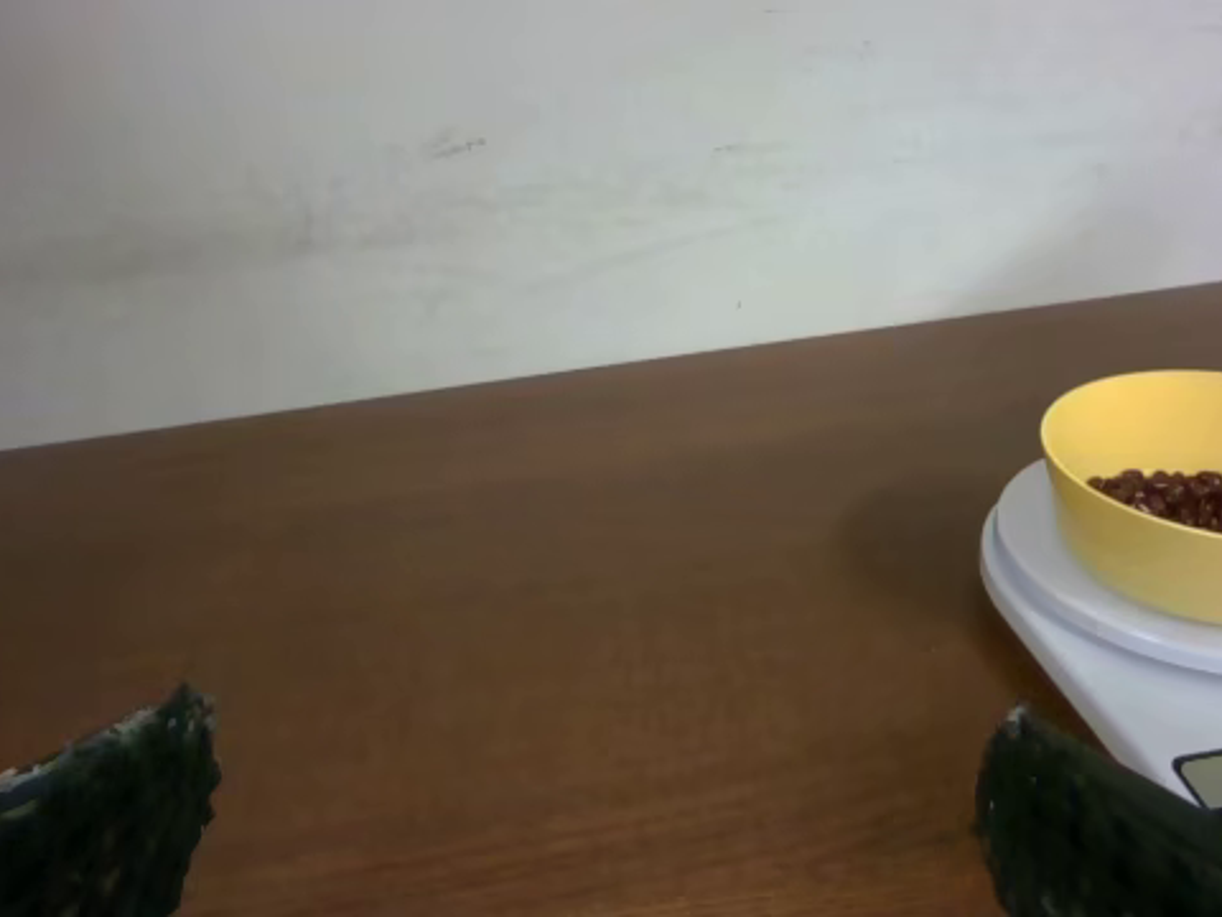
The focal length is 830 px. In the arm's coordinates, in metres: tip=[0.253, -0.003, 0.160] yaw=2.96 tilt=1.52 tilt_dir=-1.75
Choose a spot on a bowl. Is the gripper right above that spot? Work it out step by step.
Bowl: pixel (1220, 574)
Going straight down, the gripper lands: below the image
Offset right in the image ~ 0.182 m
Offset up in the image ~ 0.142 m
Image right, in the arm's axes = (cos(yaw), sin(yaw)) = (cos(2.96), sin(2.96)) = (-0.984, 0.181)
Image up, in the arm's axes = (-sin(yaw), cos(yaw)) = (-0.181, -0.984)
Move = offset right * image right + offset up * image up = 0.182 * (-0.984, 0.181) + 0.142 * (-0.181, -0.984) = (-0.205, -0.107) m
New position = tip + move = (0.253, -0.003) + (-0.205, -0.107) = (0.048, -0.110) m
Length of the move = sqrt((-0.205)**2 + (-0.107)**2) = 0.231 m
Lined up (within 0.02 m)? 0.231 >= 0.02, so no
